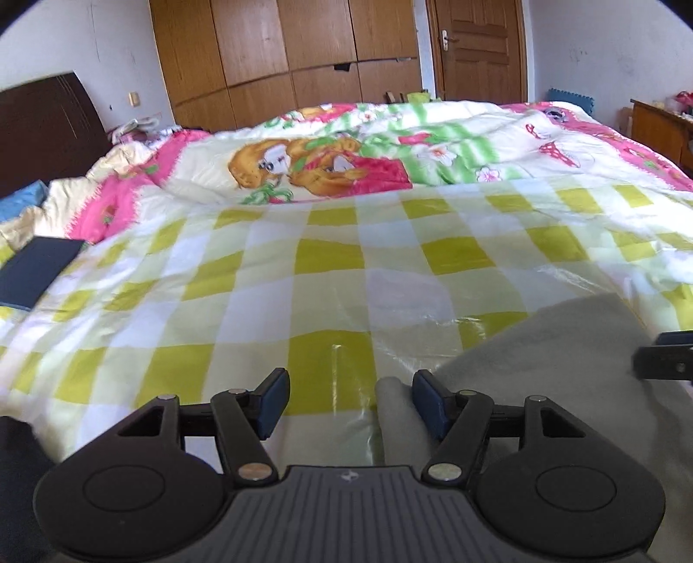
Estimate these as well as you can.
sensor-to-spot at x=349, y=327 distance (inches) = 8.2
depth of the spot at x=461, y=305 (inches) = 8.2
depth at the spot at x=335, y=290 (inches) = 9.1
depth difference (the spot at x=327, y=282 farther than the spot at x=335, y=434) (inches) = 3.1
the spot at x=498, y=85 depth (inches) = 83.8
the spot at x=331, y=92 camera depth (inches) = 68.0
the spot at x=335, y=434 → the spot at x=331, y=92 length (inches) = 82.8
